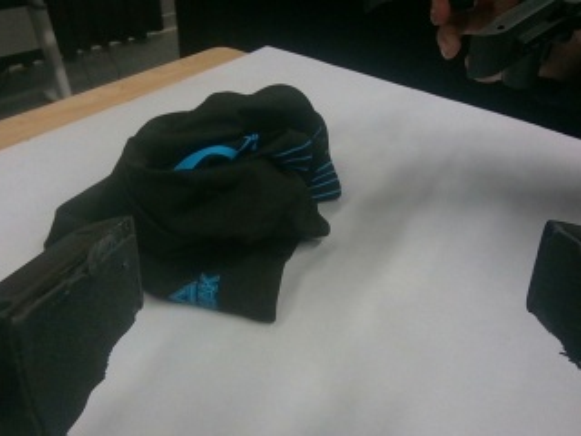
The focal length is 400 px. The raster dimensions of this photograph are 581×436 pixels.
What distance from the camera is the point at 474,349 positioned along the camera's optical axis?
0.794ft

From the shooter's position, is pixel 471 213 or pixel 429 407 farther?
pixel 471 213

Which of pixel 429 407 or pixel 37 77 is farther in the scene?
pixel 37 77

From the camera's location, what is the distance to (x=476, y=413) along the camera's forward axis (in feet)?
0.695

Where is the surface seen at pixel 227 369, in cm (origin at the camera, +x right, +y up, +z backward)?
(-3.5, -8.5, -22.2)

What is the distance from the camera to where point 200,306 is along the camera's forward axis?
0.251 m

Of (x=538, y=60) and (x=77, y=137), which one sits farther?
(x=77, y=137)

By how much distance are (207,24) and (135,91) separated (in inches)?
31.75

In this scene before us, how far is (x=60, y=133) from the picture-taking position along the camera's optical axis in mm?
399

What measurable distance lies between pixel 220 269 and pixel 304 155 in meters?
0.105

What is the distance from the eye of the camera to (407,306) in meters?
0.264

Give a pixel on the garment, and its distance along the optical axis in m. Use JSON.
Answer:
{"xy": [224, 191], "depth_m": 0.239}

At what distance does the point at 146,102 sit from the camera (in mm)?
468

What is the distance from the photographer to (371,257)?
297mm

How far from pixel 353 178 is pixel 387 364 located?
0.187m

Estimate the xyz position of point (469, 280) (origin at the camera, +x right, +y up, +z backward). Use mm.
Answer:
(131, -46, -285)

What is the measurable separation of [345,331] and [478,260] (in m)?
0.130

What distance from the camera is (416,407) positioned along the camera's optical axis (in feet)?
0.697
